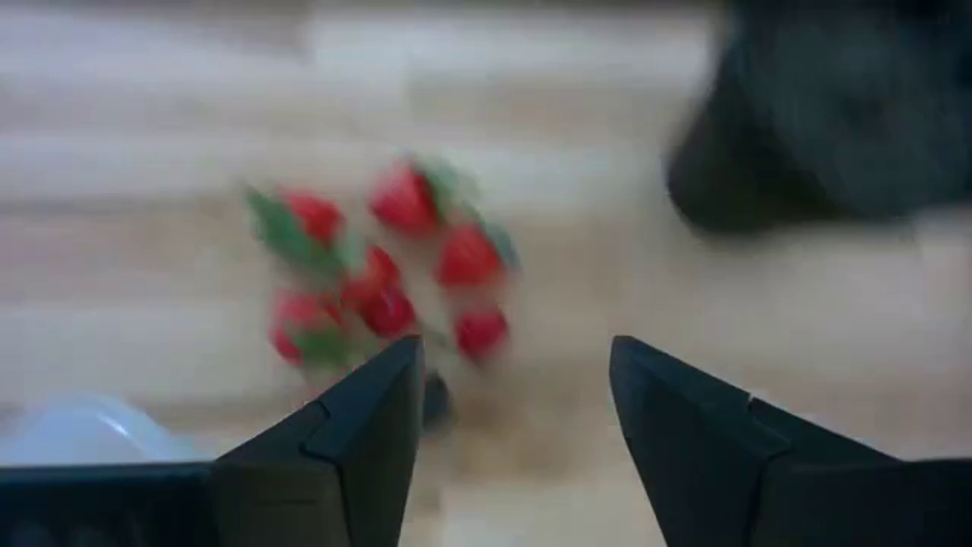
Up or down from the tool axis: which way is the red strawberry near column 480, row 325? Down.
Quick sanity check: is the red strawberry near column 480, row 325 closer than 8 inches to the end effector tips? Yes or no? Yes.
